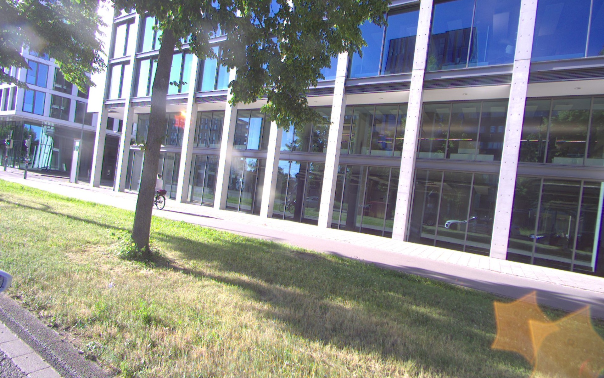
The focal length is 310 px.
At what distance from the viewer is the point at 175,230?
347 inches

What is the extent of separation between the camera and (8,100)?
129 ft

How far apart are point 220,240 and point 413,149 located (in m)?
9.19

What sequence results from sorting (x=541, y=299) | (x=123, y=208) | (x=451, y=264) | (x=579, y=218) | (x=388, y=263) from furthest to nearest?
(x=123, y=208)
(x=579, y=218)
(x=451, y=264)
(x=388, y=263)
(x=541, y=299)

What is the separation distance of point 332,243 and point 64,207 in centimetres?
938

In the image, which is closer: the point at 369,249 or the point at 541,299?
the point at 541,299

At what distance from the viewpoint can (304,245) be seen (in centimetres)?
985

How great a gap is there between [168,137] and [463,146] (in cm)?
2265

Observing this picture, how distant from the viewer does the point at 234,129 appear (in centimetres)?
1962

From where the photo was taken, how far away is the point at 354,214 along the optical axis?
60.6 feet

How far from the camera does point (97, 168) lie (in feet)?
90.4

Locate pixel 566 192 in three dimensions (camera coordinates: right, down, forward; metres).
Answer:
(16.77, -0.30, 19.79)

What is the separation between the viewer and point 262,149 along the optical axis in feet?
73.4

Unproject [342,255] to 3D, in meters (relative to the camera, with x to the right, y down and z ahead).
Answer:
(1.13, 1.61, 8.93)

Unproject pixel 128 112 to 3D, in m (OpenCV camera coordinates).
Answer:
(-14.26, -6.62, 25.27)

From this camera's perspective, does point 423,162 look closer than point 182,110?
Yes

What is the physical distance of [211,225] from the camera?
1232 cm

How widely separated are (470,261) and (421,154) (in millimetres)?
7565

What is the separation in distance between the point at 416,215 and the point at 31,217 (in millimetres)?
15573

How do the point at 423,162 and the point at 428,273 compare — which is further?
the point at 423,162

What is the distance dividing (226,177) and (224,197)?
123cm

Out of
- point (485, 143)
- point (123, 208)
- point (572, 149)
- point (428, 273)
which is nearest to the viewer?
point (428, 273)

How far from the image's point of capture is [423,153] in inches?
651
